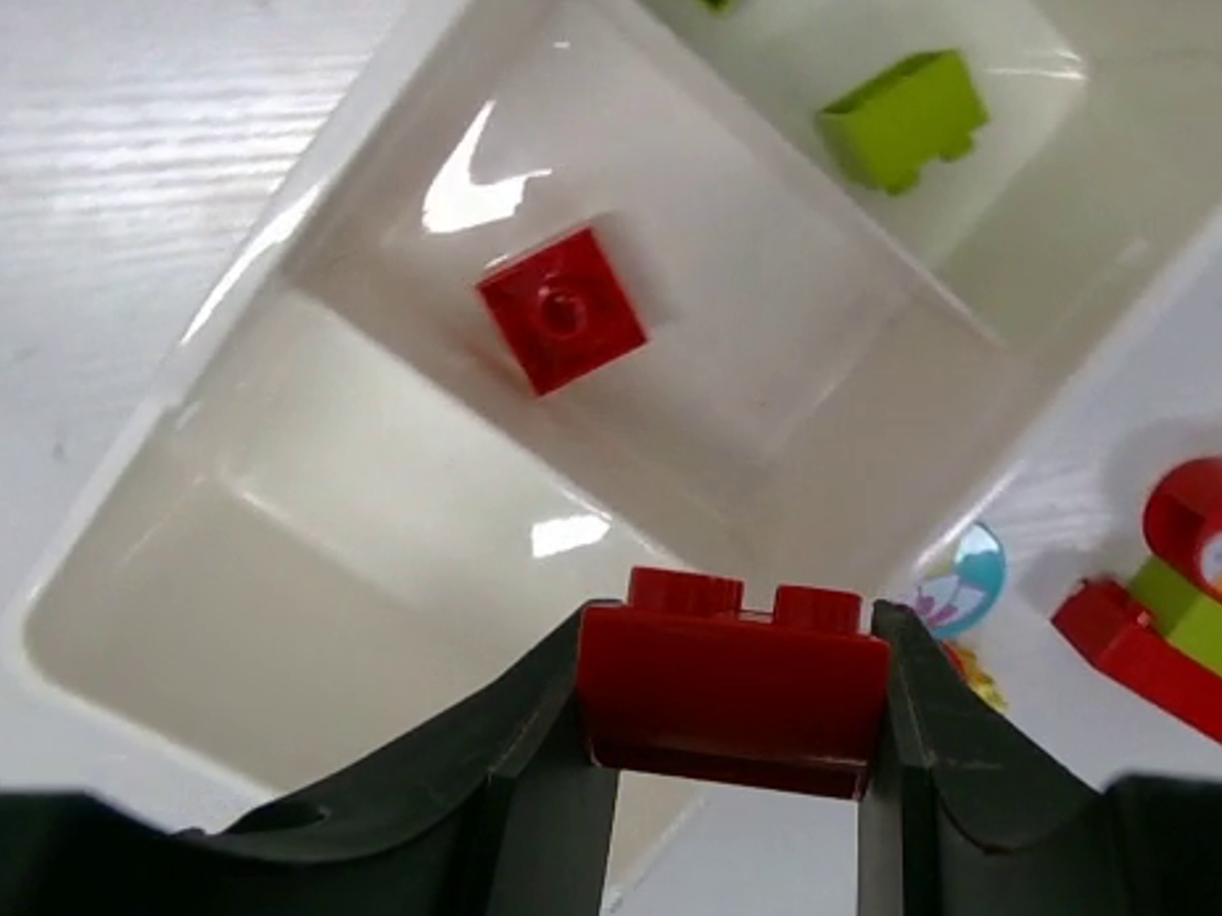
Operator: Can I get the width of the red plastic brick @ (558, 302)?
Robot: approximately 1.2 inches
Operator: What depth does the camera see the red plastic brick @ (558, 302) at?
Robot: approximately 10.1 inches
